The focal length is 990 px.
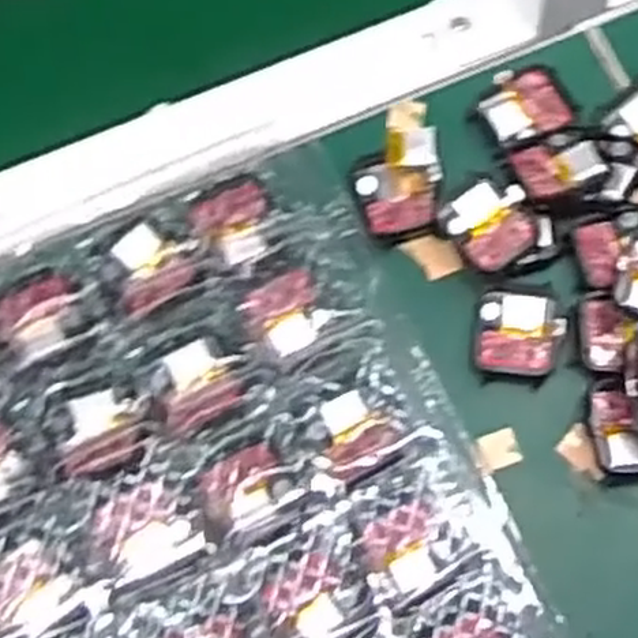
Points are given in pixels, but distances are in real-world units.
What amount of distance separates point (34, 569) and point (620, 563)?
241 millimetres

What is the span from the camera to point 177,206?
45.7cm

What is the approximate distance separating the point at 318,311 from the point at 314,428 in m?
0.052

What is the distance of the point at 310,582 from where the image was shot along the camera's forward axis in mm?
396

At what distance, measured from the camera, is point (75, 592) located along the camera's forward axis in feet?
1.341

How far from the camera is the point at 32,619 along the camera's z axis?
16.00 inches

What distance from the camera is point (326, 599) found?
0.396m

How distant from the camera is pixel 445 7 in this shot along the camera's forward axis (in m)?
0.487

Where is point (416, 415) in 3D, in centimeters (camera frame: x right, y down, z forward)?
(4.2, 4.1, 41.7)

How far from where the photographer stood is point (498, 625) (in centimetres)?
38.7

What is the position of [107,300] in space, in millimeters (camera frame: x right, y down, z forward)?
(-89, -7, 447)

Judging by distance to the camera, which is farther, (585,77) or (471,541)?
(585,77)

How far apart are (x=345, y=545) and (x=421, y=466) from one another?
0.147 ft

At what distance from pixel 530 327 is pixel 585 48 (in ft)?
0.486

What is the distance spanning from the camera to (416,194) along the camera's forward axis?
458 mm

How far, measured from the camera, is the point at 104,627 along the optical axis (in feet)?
1.311

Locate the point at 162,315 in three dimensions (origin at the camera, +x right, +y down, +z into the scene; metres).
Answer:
(-0.066, -0.001, 0.445)

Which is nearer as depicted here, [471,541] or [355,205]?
[471,541]

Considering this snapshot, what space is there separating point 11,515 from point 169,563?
6.7 centimetres

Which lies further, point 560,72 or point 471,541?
point 560,72

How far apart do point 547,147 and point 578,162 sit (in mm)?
18
